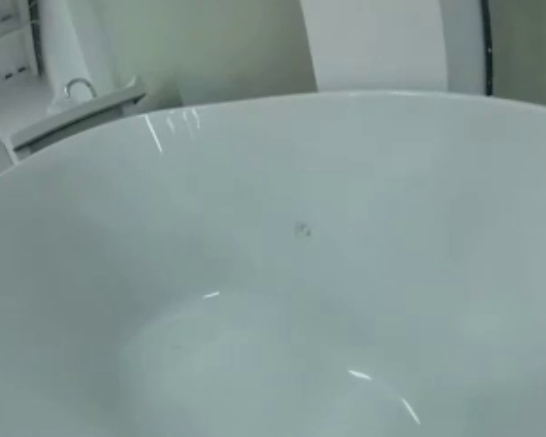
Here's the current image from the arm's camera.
In camera coordinates, the tub bowl located at x=309, y=306 has a depth of forty-nine centimetres.
Looking through the camera, the point at x=475, y=200 is about twenty-five centimetres away.
For the point at x=440, y=349 versus the point at x=300, y=419, closer to the camera is the point at x=440, y=349.
The distance from the camera to the point at x=245, y=148 is fifty-six centimetres.
